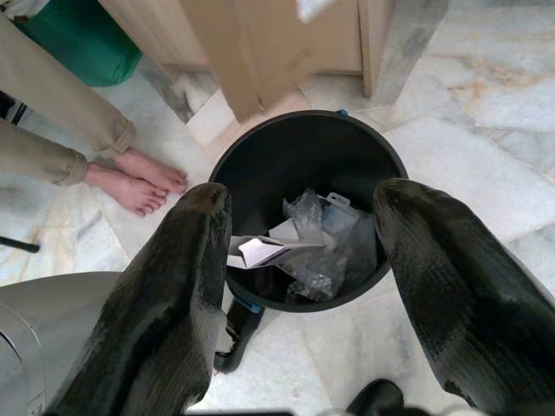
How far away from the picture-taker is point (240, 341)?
23.22 inches

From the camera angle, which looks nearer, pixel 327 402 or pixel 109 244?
pixel 327 402

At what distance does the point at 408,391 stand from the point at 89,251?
30.63 inches

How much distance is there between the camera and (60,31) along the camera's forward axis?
0.90 metres

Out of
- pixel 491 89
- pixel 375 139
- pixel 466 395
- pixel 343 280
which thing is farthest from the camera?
pixel 491 89

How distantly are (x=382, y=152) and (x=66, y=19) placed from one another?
34.96 inches

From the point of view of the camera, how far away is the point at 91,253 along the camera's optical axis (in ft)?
2.89

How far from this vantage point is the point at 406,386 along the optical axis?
0.60 meters

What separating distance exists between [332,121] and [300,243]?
18.0 centimetres

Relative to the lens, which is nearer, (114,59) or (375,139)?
(375,139)

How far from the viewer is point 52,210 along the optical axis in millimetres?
971

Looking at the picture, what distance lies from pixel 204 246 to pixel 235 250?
1.163 ft

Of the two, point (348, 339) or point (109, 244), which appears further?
point (109, 244)

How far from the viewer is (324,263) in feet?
1.87

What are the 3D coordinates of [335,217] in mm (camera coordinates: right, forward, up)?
(103, 626, -27)

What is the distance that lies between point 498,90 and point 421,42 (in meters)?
0.20

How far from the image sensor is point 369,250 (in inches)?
23.14

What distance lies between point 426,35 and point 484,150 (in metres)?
0.30

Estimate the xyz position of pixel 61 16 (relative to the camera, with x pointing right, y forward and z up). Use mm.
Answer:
(-536, 877, 464)

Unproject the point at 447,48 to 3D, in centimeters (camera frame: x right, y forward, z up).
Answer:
(37.3, 77.0, 33.7)

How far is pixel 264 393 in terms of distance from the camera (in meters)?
0.66

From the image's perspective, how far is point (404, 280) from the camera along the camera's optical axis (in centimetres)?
8.5

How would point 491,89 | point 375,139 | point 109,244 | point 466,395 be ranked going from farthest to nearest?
point 109,244 > point 491,89 > point 375,139 > point 466,395
